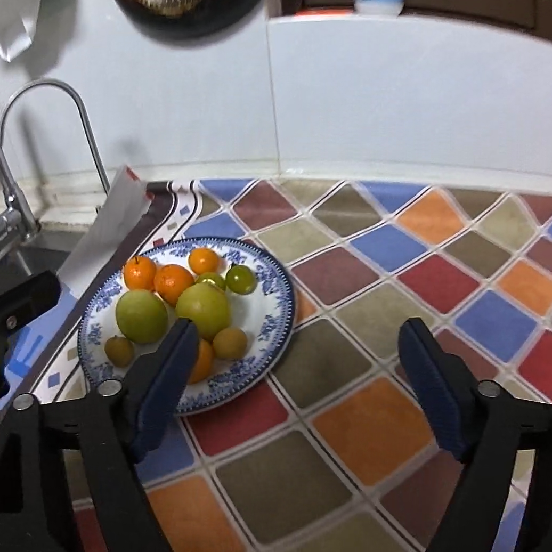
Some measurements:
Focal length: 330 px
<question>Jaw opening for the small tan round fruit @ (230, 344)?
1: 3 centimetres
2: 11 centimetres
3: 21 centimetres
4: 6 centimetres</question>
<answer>1</answer>
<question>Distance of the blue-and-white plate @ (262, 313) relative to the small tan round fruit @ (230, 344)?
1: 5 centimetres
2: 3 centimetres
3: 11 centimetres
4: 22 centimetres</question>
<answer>1</answer>
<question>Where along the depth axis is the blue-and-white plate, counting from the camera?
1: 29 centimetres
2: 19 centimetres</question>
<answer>1</answer>
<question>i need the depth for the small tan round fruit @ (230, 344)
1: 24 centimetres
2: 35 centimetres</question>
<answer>1</answer>
